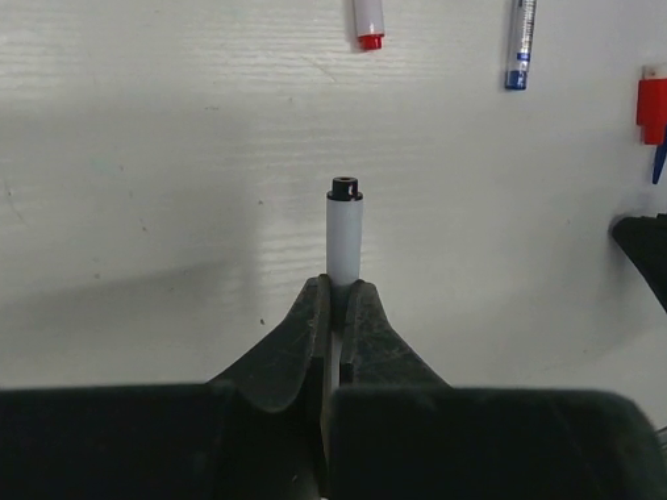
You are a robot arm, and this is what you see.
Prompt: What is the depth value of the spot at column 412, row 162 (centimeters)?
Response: Close to 20.7 centimeters.

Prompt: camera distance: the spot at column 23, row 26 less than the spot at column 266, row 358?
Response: No

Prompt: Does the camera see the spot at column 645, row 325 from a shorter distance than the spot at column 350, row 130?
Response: No

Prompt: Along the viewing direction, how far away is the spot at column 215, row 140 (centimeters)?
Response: It's about 17.4 centimeters away.

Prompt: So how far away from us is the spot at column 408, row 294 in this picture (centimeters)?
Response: Estimated at 22.1 centimeters.

